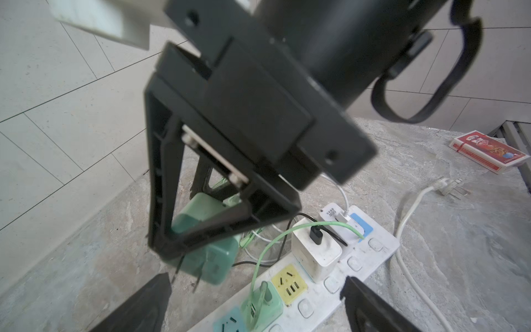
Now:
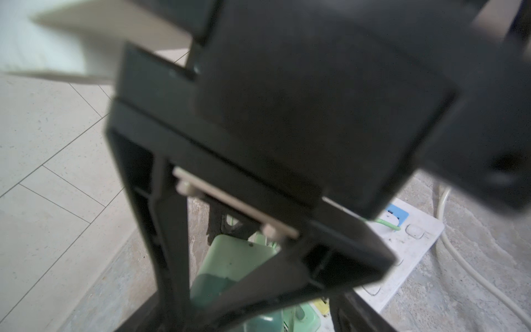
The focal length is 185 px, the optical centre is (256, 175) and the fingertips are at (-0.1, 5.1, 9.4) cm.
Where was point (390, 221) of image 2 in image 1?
[357, 230]
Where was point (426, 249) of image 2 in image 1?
[382, 261]
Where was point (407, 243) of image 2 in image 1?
[367, 253]
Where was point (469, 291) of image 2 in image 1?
[410, 301]
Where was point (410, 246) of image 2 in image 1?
[369, 256]
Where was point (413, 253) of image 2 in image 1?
[371, 262]
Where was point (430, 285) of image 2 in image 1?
[380, 293]
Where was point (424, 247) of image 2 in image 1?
[381, 259]
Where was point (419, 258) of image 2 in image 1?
[375, 268]
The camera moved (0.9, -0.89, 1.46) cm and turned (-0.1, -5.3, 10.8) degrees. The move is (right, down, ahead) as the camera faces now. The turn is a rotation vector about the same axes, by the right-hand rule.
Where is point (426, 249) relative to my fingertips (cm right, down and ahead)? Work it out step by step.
Match in image 1: (382, 261)
Lens distortion: small, but non-square pixels can throw off triangulation
Estimated depth ≈ 21.0 cm
Right of the camera ≈ 19.4 cm
Down from the camera ≈ 7.7 cm
From the fingertips = (right, down, depth) - fingertips = (19.4, 7.7, 21.0) - (-0.1, 5.1, 9.4) = (19.5, 2.6, 11.6) cm
Between the fingers? no
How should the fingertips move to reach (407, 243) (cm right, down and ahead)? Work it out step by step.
Match in image 1: (367, 253)
Lens distortion: small, but non-square pixels can throw off triangulation
Estimated depth ≈ 21.8 cm
Right of the camera ≈ 17.8 cm
Down from the camera ≈ 7.4 cm
From the fingertips = (right, down, depth) - fingertips = (17.8, 7.4, 21.8) - (-0.1, 5.1, 9.4) = (17.9, 2.3, 12.4) cm
Between the fingers? no
